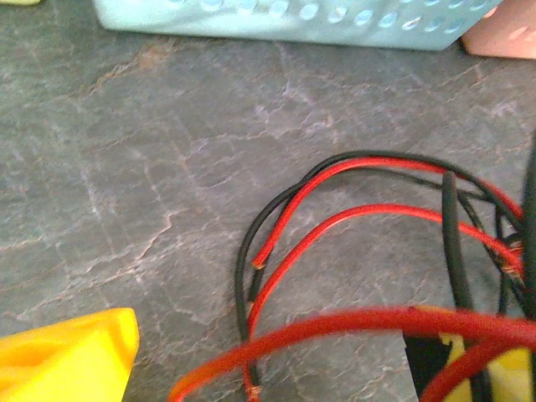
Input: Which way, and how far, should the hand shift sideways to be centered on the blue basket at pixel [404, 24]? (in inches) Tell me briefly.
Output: 2.7 inches right, approximately.
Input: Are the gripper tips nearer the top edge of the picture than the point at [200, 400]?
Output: Yes.
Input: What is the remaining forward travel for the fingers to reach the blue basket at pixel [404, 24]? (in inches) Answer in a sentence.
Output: The blue basket at pixel [404, 24] is 4.8 inches ahead.
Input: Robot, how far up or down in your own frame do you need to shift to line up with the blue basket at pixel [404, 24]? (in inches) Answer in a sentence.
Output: Offset is 3.2 inches up.
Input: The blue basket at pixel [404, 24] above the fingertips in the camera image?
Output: Yes.
